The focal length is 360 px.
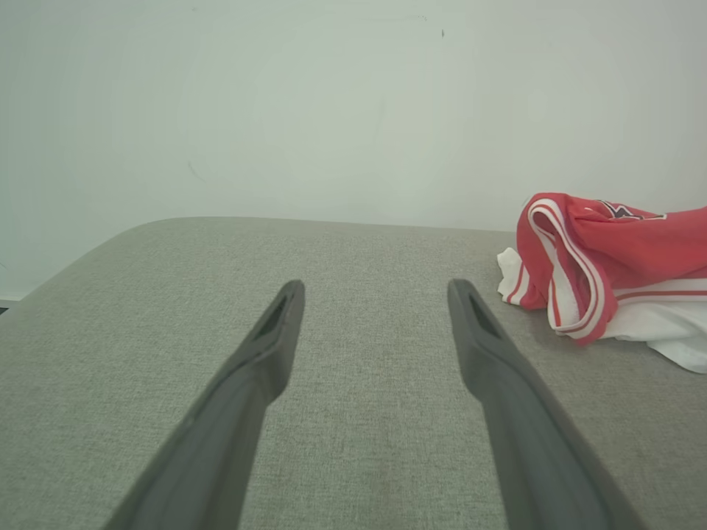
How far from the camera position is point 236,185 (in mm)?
629

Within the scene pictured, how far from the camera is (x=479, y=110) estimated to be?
560 millimetres

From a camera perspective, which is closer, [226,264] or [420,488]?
[420,488]

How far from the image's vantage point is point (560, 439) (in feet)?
0.188

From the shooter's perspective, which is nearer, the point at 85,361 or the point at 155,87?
the point at 85,361

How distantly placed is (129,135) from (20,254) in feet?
1.177

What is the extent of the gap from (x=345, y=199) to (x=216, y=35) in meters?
0.306

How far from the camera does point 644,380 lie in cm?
23.6

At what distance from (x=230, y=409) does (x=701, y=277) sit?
0.325 metres

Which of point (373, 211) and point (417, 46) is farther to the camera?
point (373, 211)

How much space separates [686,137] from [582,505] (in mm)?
769

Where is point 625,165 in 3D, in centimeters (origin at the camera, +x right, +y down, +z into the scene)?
(46.6, -17.2, 58.1)

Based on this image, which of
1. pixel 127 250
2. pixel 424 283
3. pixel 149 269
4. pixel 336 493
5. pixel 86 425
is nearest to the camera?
pixel 336 493

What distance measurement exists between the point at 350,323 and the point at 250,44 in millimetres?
479

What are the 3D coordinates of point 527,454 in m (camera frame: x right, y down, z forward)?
(0.031, 0.033, 0.059)

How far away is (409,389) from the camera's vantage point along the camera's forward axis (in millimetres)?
230

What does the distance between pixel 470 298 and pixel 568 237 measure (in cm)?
20.1

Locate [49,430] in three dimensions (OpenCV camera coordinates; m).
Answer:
(-0.182, 0.099, 0.208)

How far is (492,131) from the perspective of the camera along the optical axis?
0.571 metres

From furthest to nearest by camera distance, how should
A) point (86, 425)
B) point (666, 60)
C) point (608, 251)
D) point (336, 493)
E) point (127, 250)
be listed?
point (666, 60) → point (127, 250) → point (608, 251) → point (86, 425) → point (336, 493)

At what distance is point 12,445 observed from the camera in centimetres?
20.0

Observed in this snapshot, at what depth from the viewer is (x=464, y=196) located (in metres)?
0.619

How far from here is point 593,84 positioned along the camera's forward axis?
0.533 metres
